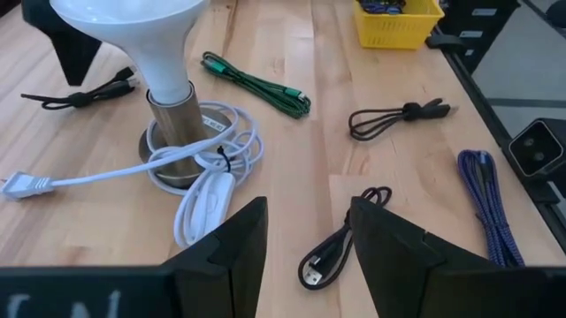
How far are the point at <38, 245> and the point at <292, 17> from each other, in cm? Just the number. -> 47.1
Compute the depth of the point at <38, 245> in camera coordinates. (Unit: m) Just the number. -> 0.239
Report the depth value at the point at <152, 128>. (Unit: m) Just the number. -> 0.301
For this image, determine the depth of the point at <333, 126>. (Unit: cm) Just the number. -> 33.3
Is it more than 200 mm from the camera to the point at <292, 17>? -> yes
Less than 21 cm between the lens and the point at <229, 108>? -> no
